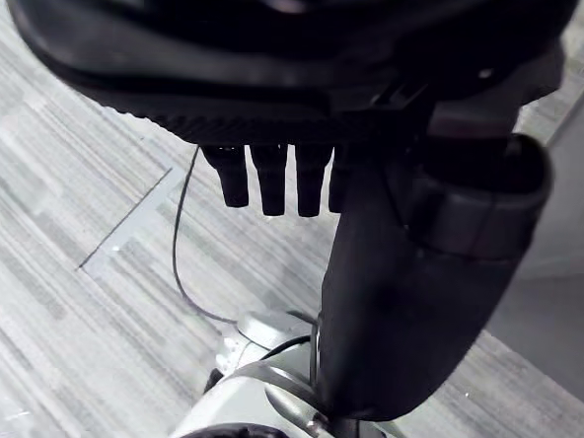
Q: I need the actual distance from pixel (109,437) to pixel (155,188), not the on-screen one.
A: ~22.2 inches
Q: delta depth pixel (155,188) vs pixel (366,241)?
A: ~28.2 inches
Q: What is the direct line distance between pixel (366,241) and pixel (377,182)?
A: ~0.5 inches
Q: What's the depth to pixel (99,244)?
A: ~30.6 inches
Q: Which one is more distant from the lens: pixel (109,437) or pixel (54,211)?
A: Pixel (54,211)
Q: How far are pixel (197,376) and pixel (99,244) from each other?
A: ~15.8 inches
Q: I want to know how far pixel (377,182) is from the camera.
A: ~2.3 inches
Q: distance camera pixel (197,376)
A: ~25.7 inches
